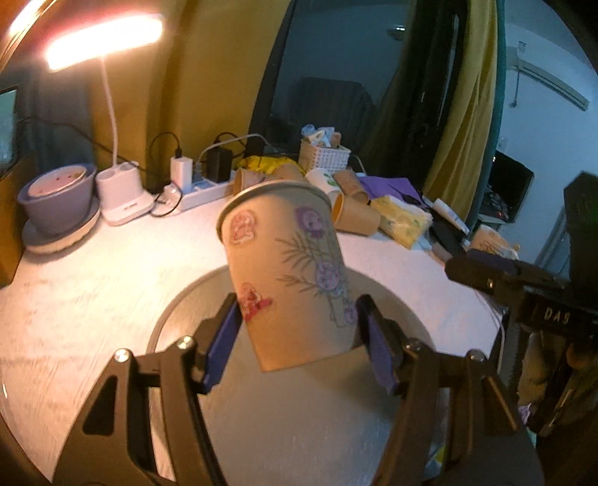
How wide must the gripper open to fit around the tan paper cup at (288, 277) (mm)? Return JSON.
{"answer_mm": 57}
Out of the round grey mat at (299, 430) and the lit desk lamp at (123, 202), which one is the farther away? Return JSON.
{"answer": "lit desk lamp"}
